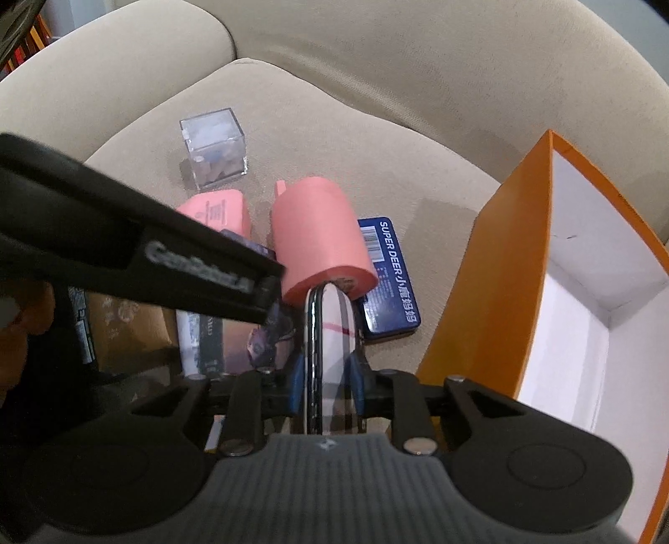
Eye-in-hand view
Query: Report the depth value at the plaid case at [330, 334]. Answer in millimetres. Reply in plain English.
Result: About 115 mm from the camera.
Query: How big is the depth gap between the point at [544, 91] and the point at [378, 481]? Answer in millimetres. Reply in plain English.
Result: About 168 mm.
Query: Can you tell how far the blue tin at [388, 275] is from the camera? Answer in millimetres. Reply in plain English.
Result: About 182 mm from the camera.
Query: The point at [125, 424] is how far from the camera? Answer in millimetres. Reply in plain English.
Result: Roughly 52 mm from the viewpoint.
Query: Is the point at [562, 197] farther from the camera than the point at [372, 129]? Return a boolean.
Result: false
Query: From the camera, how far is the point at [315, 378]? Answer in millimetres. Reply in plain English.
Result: About 106 mm.
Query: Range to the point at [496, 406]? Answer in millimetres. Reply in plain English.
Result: Its depth is about 66 mm.
